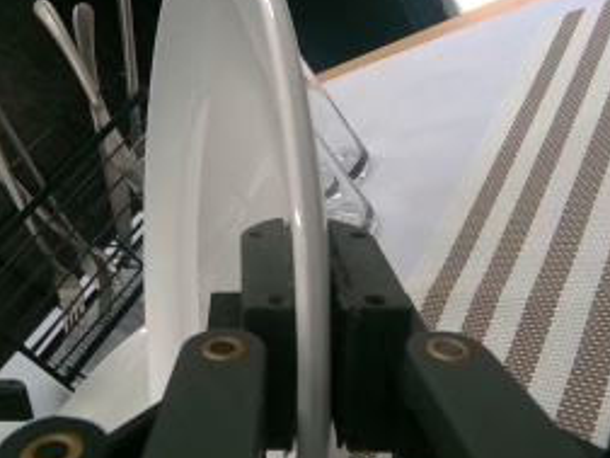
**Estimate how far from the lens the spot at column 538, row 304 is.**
20.7 cm

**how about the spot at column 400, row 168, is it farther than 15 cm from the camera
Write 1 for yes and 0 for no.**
1

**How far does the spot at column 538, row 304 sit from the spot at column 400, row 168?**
15.1 cm

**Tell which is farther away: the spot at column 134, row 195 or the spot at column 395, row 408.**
the spot at column 134, row 195

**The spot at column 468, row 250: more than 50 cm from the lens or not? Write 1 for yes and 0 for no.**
0

